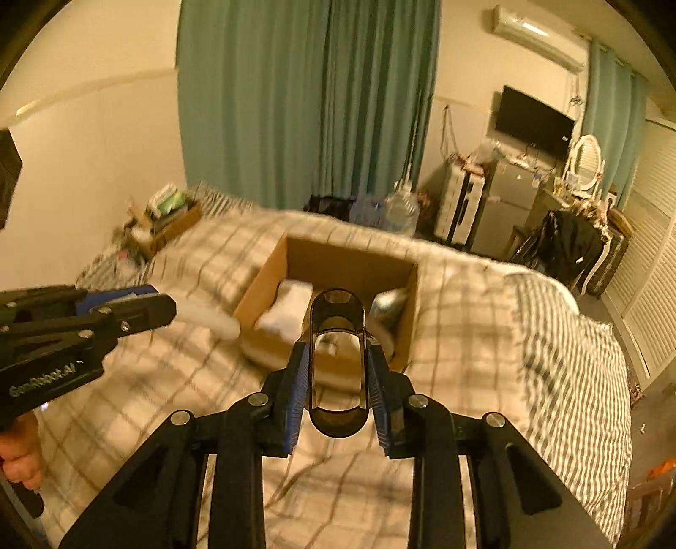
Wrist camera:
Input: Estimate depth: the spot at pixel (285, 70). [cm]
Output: 123.5
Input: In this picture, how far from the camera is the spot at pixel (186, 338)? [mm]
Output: 318
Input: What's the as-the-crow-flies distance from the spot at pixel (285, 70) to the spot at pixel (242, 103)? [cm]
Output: 51.8
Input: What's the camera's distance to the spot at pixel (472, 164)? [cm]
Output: 165.1
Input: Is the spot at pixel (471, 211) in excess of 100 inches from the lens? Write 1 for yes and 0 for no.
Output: 0
